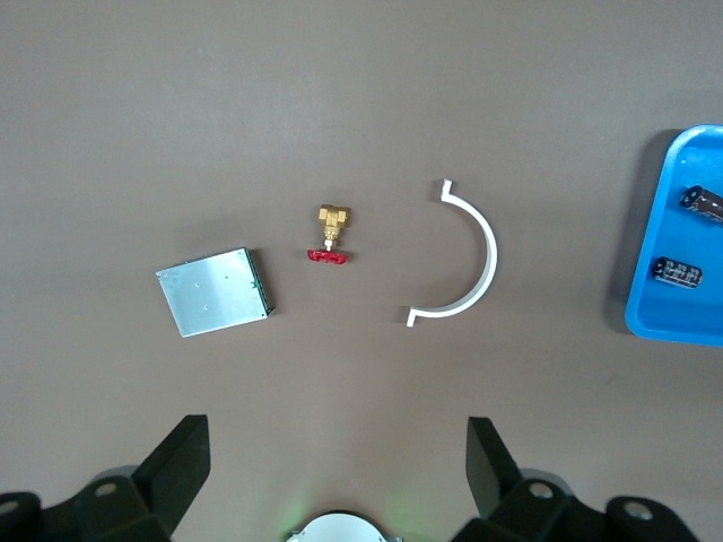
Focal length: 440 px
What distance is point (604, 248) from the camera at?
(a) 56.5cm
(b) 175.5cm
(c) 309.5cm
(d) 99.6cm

a

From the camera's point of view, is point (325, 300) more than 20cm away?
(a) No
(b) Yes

b

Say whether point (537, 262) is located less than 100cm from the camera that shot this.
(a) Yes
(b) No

a

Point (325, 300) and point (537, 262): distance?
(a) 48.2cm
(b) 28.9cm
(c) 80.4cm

b

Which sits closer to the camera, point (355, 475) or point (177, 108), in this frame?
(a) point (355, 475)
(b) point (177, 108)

b

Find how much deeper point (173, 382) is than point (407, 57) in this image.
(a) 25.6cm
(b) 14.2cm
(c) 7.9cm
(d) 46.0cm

b

